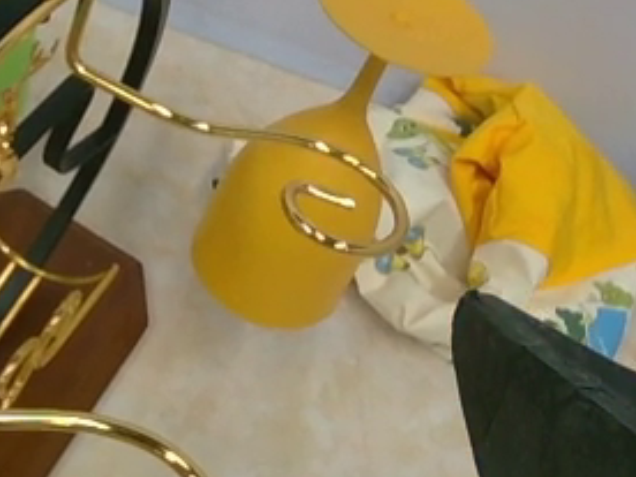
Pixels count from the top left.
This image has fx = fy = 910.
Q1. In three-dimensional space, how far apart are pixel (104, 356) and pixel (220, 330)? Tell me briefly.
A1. 81 millimeters

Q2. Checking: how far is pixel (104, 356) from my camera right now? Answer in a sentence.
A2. I'd estimate 498 millimeters.

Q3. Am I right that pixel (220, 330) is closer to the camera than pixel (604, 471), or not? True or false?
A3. false

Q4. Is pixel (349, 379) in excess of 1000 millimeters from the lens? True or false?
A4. false

